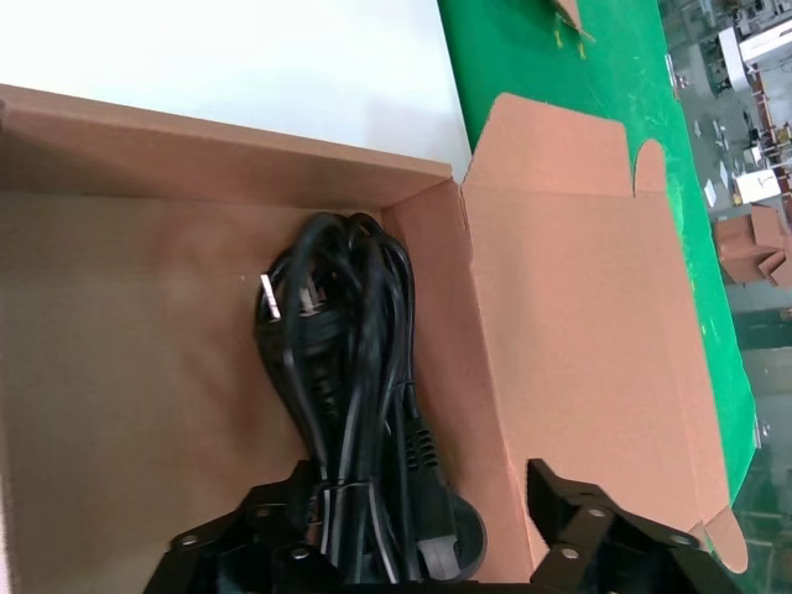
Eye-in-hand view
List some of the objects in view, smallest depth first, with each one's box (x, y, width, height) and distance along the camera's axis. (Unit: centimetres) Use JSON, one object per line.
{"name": "black power cable", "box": [256, 213, 229, 370], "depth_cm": 19.9}
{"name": "open brown cardboard box", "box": [0, 87, 747, 507], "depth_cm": 27.1}
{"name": "open brown cardboard box", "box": [713, 205, 79, 83], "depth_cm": 308.6}

